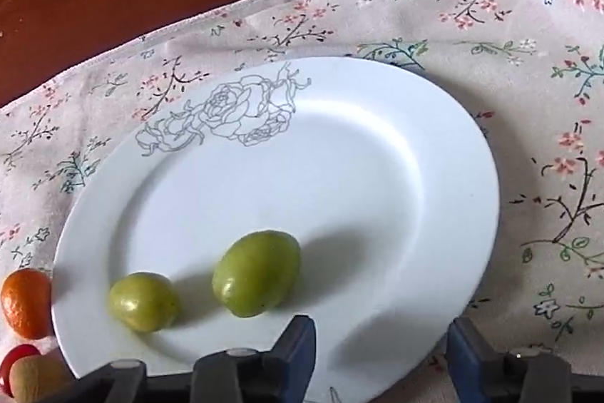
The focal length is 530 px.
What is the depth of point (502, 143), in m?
0.239
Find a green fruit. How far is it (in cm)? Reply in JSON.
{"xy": [254, 277], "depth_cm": 18.2}
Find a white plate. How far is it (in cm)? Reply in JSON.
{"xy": [357, 157], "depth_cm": 24.5}
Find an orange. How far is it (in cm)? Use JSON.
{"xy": [25, 296], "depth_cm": 20.0}
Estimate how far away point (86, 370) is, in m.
0.182
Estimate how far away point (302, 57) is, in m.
0.306
